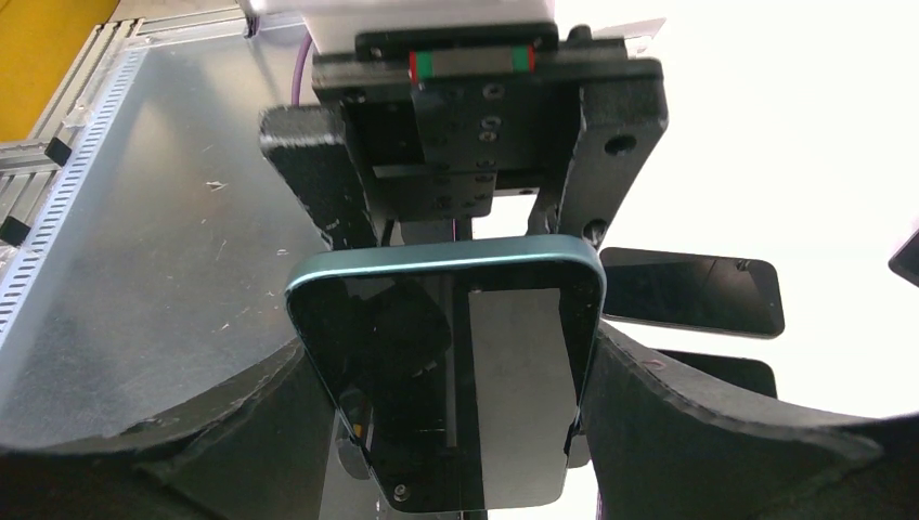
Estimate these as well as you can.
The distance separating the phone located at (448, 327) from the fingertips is 0.035 m.
